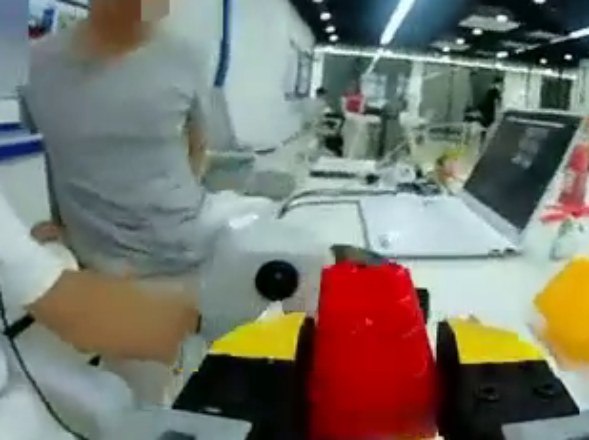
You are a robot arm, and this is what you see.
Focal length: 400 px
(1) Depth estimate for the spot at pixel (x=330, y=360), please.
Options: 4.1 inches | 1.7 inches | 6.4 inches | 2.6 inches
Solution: 4.1 inches
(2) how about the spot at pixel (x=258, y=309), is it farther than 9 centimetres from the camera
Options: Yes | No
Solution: Yes
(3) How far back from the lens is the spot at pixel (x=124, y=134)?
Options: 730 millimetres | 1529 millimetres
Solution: 730 millimetres
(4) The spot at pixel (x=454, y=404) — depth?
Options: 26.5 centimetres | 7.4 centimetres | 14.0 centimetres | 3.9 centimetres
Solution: 7.4 centimetres
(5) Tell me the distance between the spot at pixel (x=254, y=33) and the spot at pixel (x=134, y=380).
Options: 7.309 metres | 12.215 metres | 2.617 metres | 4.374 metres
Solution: 4.374 metres
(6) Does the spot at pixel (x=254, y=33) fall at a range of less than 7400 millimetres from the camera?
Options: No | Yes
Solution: Yes
